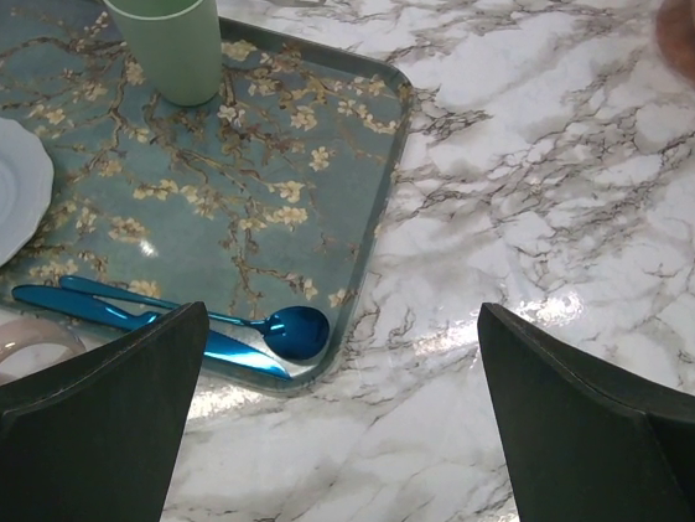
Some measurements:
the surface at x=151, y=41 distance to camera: 0.349 meters
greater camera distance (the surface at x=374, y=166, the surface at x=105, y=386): the surface at x=374, y=166
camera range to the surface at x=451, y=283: 0.390 meters
